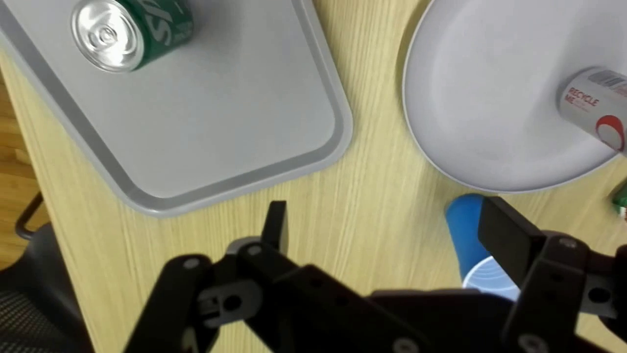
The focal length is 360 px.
Answer this for the image: the spot at (x=491, y=309) closer to the camera than the spot at (x=591, y=179)? Write 1 for yes and 0 for no.
Answer:
1
how far away is the spot at (x=102, y=306) from the spot at (x=491, y=309)
Answer in mm.
Answer:
Just about 635 millimetres.
What's the distance from my viewpoint to the spot at (x=16, y=228) in mm?
Answer:
Around 905 millimetres.
